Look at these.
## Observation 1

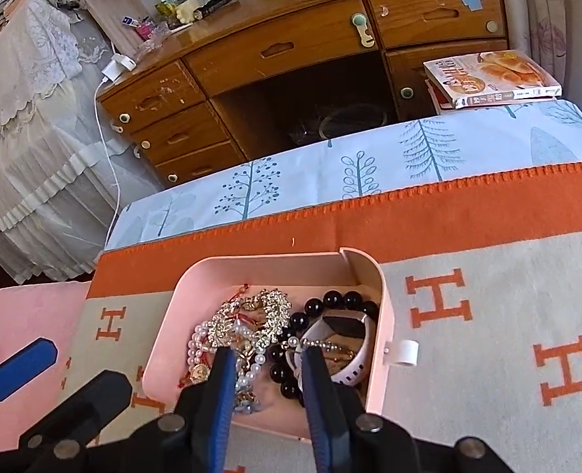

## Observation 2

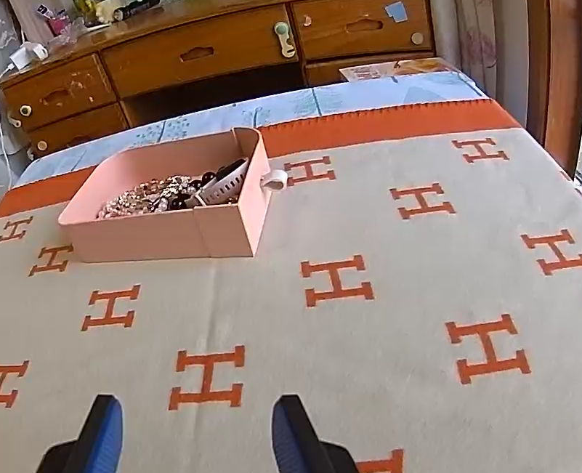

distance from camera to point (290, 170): 0.433 meters.
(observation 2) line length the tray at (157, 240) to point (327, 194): 0.151 meters.
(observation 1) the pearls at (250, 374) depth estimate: 0.242 meters.
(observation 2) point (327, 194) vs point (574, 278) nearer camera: Point (574, 278).
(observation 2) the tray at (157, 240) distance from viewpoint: 0.346 meters.
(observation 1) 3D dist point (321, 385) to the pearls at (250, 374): 0.168 meters.
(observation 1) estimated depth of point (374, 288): 0.249 meters.
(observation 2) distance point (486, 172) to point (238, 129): 0.236 meters.
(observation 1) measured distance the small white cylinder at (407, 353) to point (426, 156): 0.217 meters.
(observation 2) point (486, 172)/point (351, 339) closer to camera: Point (351, 339).
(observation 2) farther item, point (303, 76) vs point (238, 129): Point (303, 76).
